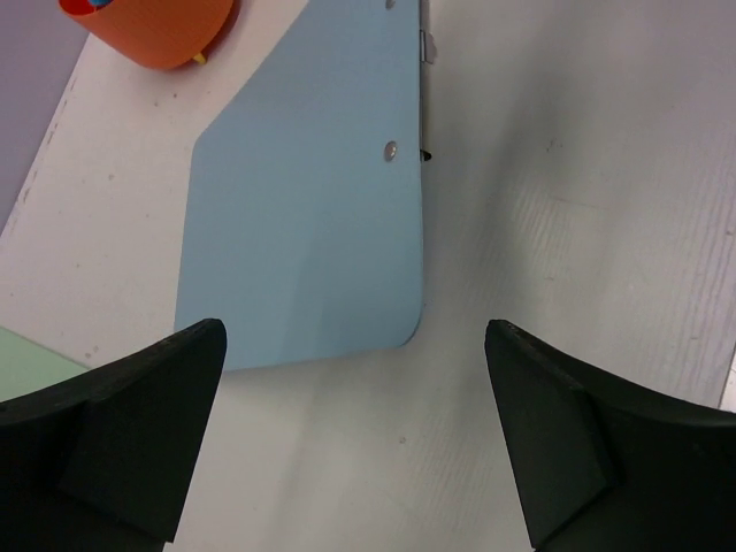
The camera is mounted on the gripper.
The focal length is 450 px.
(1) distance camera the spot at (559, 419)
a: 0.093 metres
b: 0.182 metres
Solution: a
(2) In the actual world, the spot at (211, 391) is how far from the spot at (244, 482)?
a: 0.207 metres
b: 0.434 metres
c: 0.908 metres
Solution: a
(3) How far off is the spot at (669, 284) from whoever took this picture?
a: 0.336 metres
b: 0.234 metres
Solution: b
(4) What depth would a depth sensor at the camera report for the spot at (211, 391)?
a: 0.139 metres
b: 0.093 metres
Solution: a
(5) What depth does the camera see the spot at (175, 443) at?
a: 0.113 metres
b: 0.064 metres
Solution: a
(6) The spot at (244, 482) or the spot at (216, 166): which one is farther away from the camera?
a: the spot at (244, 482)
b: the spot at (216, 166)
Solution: b
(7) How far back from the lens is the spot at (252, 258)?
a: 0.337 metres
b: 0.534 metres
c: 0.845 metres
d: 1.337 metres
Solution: a
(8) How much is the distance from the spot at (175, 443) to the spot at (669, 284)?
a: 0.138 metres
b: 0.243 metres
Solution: b
